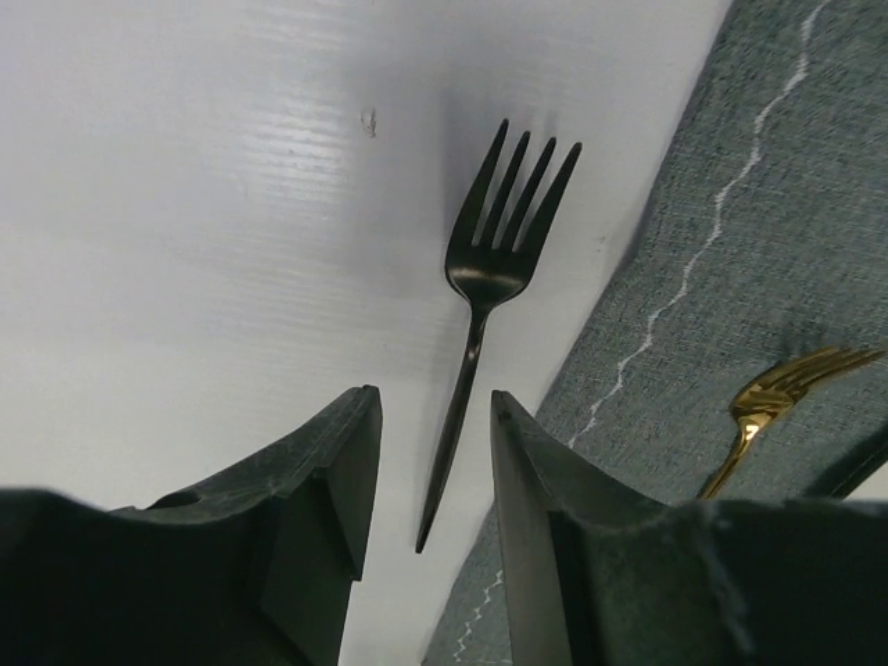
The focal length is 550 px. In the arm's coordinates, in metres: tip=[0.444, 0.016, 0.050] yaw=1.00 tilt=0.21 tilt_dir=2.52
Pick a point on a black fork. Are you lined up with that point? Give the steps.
Black fork: pixel (489, 269)
Where the gripper would land: (436, 320)
Error right in the image ≈ 0.016 m
Error up in the image ≈ 0.022 m
Image right, in the arm's axes = (cos(yaw), sin(yaw)) = (cos(1.00), sin(1.00)) = (0.540, 0.841)
Image up, in the arm's axes = (-sin(yaw), cos(yaw)) = (-0.841, 0.540)
Move = error right × image right + error up × image up = 0.016 × (0.540, 0.841) + 0.022 × (-0.841, 0.540) = (-0.010, 0.025) m
New position = tip + move = (0.444, 0.016) + (-0.010, 0.025) = (0.434, 0.041) m
Distance to move = √((-0.010)² + 0.025²) = 0.027 m
Lined up (within 0.02 m)? 0.027 ≥ 0.02, so no
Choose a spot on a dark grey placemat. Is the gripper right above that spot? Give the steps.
Dark grey placemat: pixel (756, 269)
Where the gripper would land: (436, 320)
Error right in the image ≈ 0.099 m
Error up in the image ≈ 0.018 m
Image right, in the arm's axes = (cos(yaw), sin(yaw)) = (cos(1.00), sin(1.00)) = (0.540, 0.841)
Image up, in the arm's axes = (-sin(yaw), cos(yaw)) = (-0.841, 0.540)
Move = error right × image right + error up × image up = 0.099 × (0.540, 0.841) + 0.018 × (-0.841, 0.540) = (0.038, 0.093) m
New position = tip + move = (0.444, 0.016) + (0.038, 0.093) = (0.482, 0.109) m
Distance to move = √(0.038² + 0.093²) = 0.100 m
Lined up (within 0.02 m)? 0.100 ≥ 0.02, so no
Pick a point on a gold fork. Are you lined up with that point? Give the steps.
Gold fork: pixel (774, 391)
Where the gripper would land: (436, 320)
Error right in the image ≈ 0.122 m
Error up in the image ≈ -0.032 m
Image right, in the arm's axes = (cos(yaw), sin(yaw)) = (cos(1.00), sin(1.00)) = (0.540, 0.841)
Image up, in the arm's axes = (-sin(yaw), cos(yaw)) = (-0.841, 0.540)
Move = error right × image right + error up × image up = 0.122 × (0.540, 0.841) + (-0.032) × (-0.841, 0.540) = (0.093, 0.085) m
New position = tip + move = (0.444, 0.016) + (0.093, 0.085) = (0.537, 0.101) m
Distance to move = √(0.093² + 0.085²) = 0.126 m
Lined up (within 0.02 m)? 0.126 ≥ 0.02, so no
